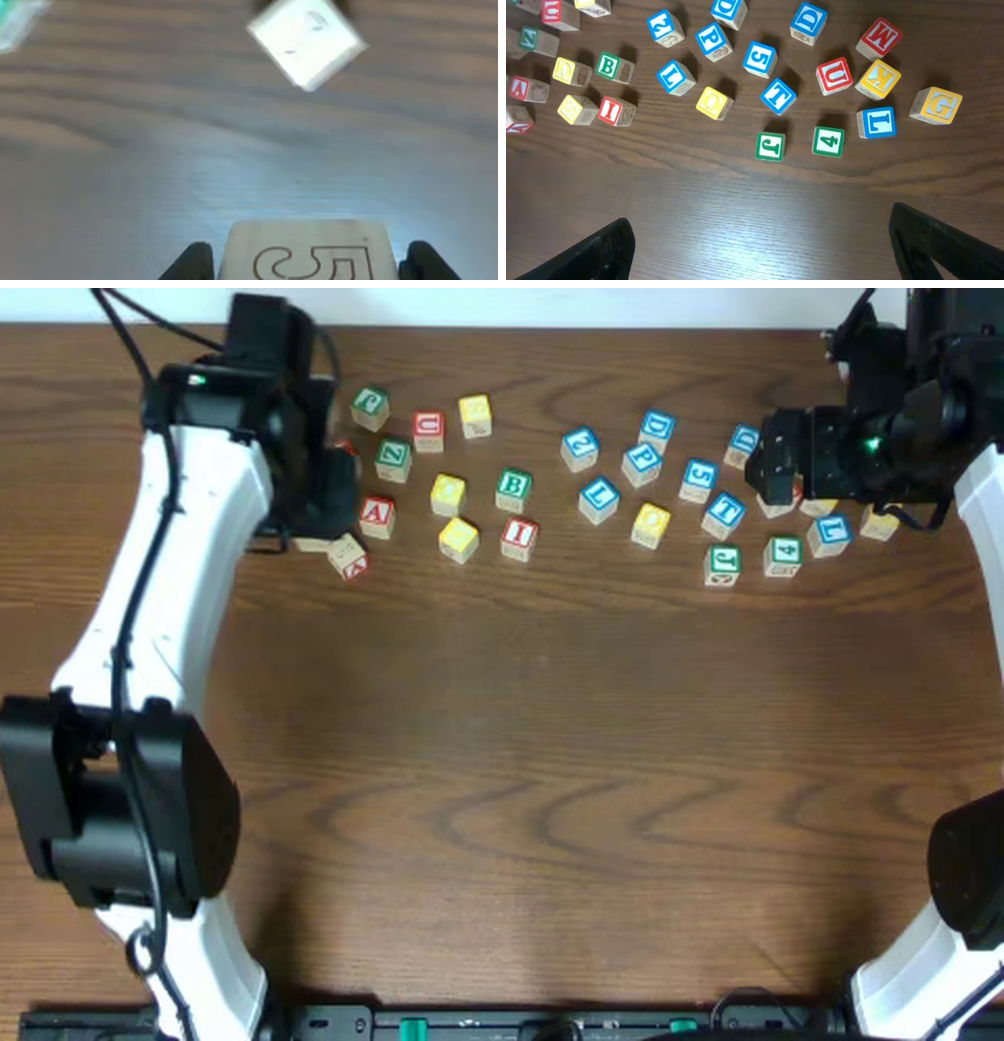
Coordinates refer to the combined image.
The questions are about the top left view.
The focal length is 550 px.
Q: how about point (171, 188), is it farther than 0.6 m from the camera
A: nope
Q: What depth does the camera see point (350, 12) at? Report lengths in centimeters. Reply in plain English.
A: The distance between the lens and point (350, 12) is 22.5 cm.
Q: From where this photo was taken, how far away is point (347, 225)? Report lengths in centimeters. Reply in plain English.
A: Point (347, 225) lies at roughly 9.6 cm from the camera.
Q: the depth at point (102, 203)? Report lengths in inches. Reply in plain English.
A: The z-distance from the camera to point (102, 203) is 10.2 in.
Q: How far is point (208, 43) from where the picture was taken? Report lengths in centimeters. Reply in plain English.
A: Point (208, 43) appears at a camera distance of 23.5 cm.
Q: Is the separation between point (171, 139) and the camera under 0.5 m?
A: yep
